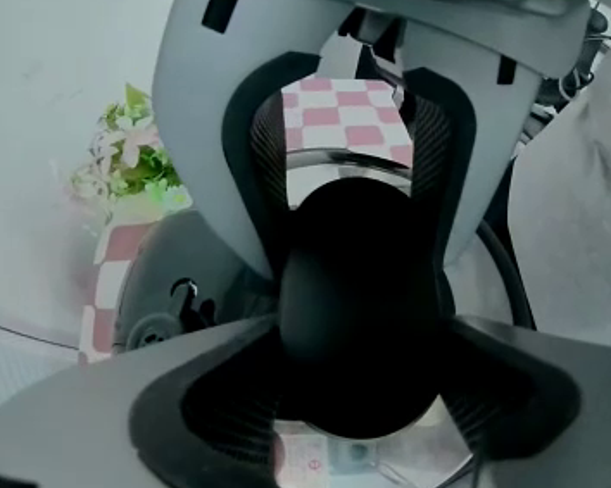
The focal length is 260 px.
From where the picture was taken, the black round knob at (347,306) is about 8.6cm away.
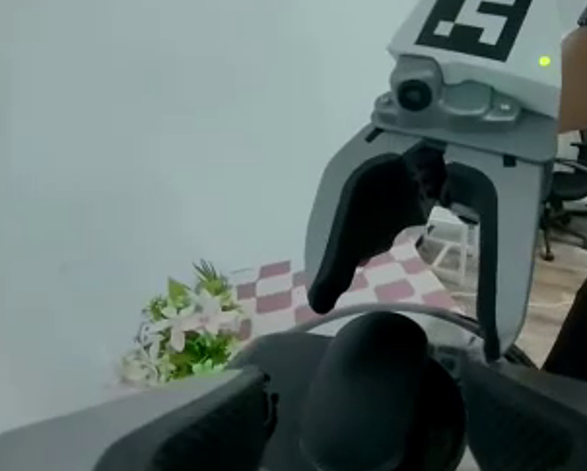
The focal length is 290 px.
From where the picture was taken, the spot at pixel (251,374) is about 10.6cm away.
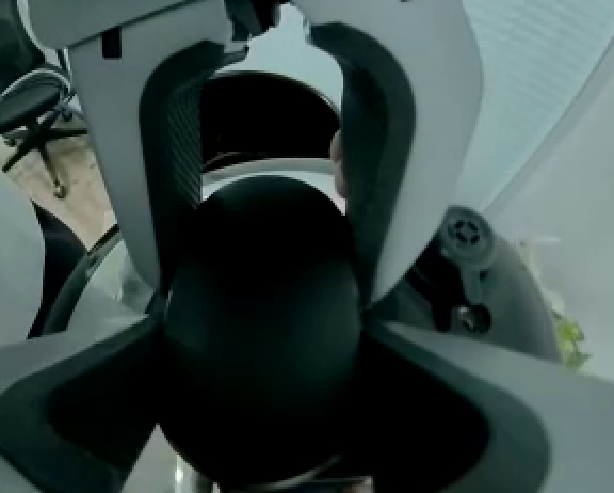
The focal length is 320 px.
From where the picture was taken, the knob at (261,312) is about 8.5cm away.
